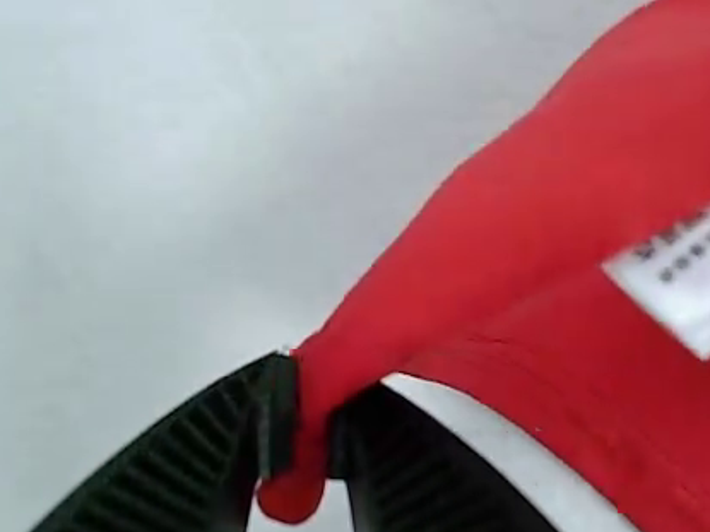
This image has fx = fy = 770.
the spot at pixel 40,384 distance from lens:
30.1 centimetres
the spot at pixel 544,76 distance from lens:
22.6 centimetres
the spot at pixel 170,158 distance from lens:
27.2 centimetres
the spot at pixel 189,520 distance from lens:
9.3 centimetres
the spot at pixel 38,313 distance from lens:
29.8 centimetres
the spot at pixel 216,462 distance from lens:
10.4 centimetres
